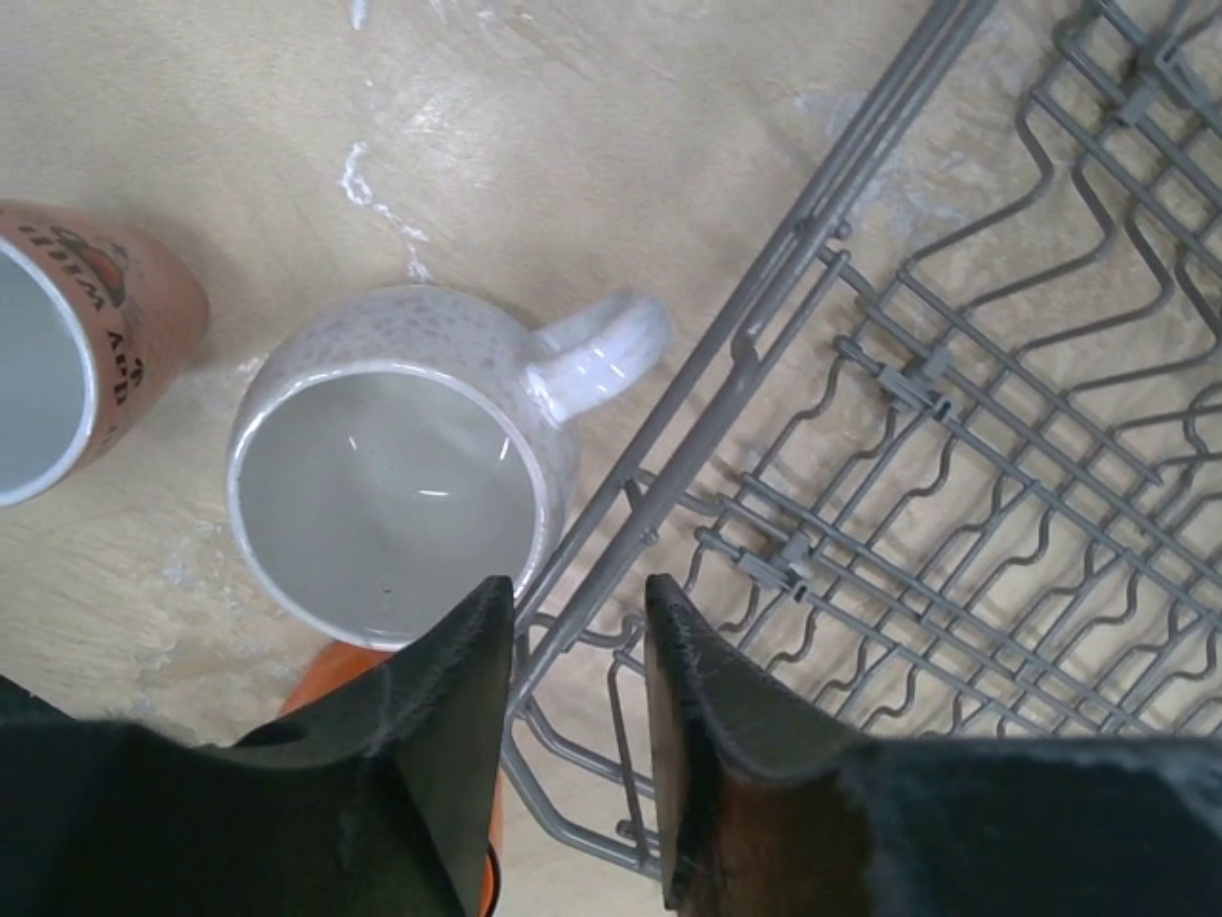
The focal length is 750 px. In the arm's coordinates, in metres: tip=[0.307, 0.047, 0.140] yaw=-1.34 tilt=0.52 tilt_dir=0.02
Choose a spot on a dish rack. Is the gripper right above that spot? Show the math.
Dish rack: pixel (806, 249)
Going straight down, the gripper lands at: (566, 511)
Error right in the image ≈ 0.056 m
Error up in the image ≈ 0.064 m
Image right, in the arm's axes = (cos(yaw), sin(yaw)) = (cos(-1.34), sin(-1.34)) = (0.229, -0.973)
Image up, in the arm's axes = (-sin(yaw), cos(yaw)) = (0.973, 0.229)
Move = error right × image right + error up × image up = 0.056 × (0.229, -0.973) + 0.064 × (0.973, 0.229) = (0.075, -0.040) m
Goal = tip + move = (0.307, 0.047) + (0.075, -0.040) = (0.382, 0.007) m
Distance to move = √(0.075² + (-0.040)²) = 0.085 m
Lined up (within 0.02 m)? 0.085 ≥ 0.02, so no
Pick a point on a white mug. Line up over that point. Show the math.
White mug: pixel (392, 467)
Going straight down, the gripper lands at: (566, 511)
Error right in the image ≈ -0.057 m
Error up in the image ≈ -0.014 m, ignoring height (the point only appears above the landing spot because of the viewpoint)
Image right, in the arm's axes = (cos(yaw), sin(yaw)) = (cos(-1.34), sin(-1.34)) = (0.229, -0.973)
Image up, in the arm's axes = (-sin(yaw), cos(yaw)) = (0.973, 0.229)
Move = error right × image right + error up × image up = -0.057 × (0.229, -0.973) + (-0.014) × (0.973, 0.229) = (-0.027, 0.052) m
Goal = tip + move = (0.307, 0.047) + (-0.027, 0.052) = (0.280, 0.099) m
Distance to move = √((-0.027)² + 0.052²) = 0.059 m
Lined up before the move (within 0.02 m)? 0.059 ≥ 0.02, so no
